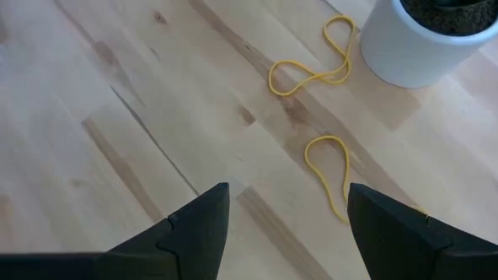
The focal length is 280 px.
How much do I need to move up or down, in my own frame, to center the gripper on the white pot near (410, 54)? Use a full sentence.
The vertical component of the white pot near (410, 54)'s offset from the gripper axis, in the wrist image, is 5.2 centimetres up.
Looking at the gripper, is the white pot near (410, 54) off to its left or its right? Use a full sentence.
With the gripper as reference, the white pot near (410, 54) sits to the right.
In the approach direction, what's the distance between the fingertips and the white pot near (410, 54)? Use a full sentence.
To be level with the white pot near (410, 54), the gripper must still advance 14.3 centimetres.
